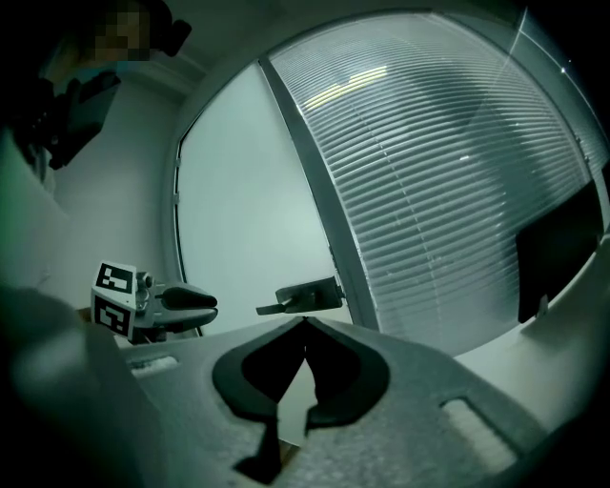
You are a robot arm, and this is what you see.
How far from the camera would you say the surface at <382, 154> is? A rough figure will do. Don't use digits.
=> Twelve inches.
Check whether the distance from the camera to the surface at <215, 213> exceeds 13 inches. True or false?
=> True.
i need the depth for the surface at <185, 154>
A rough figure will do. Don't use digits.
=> Thirty inches.
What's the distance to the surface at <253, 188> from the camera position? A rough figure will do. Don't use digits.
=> Eighteen inches.
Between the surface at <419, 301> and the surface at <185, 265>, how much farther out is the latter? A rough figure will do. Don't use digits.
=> Seventeen inches.
